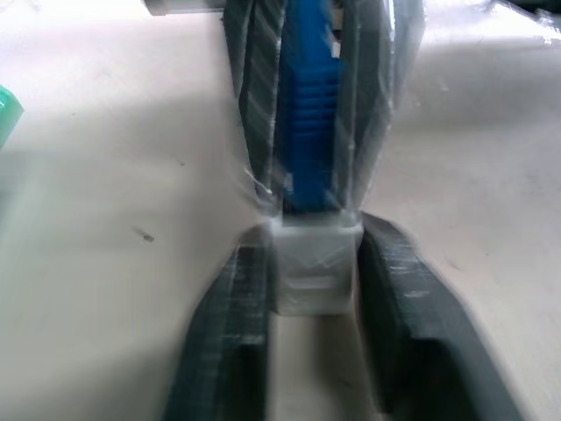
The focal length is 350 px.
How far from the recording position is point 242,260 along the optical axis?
0.251ft

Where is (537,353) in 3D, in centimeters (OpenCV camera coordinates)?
(6.0, 3.3, 7.9)

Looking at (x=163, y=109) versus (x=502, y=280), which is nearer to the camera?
(x=502, y=280)

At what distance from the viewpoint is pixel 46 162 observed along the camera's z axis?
12.7 cm

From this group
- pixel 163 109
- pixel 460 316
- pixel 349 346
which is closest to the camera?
pixel 460 316

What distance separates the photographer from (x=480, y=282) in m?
0.092

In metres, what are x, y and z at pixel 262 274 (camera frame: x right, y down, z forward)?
(-0.004, 0.013, 0.072)

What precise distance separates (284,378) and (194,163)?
0.263 feet

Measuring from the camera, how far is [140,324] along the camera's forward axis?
0.275ft

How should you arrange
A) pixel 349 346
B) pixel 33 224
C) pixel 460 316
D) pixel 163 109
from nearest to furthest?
1. pixel 460 316
2. pixel 349 346
3. pixel 33 224
4. pixel 163 109

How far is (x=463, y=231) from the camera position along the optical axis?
10.4cm

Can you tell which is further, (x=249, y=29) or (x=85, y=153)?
(x=85, y=153)

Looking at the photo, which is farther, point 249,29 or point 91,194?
point 91,194

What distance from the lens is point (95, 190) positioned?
0.119 m

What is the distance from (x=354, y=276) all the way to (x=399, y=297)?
24mm

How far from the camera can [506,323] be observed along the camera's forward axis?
84mm

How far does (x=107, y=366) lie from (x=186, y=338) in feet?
0.101

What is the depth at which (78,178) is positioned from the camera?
0.123 meters

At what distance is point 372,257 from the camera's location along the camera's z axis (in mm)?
75

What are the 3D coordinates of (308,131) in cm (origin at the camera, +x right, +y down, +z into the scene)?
(0.5, -1.5, 6.6)

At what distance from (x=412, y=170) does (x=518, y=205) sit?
1.38 inches

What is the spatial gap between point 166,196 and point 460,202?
9.8 cm
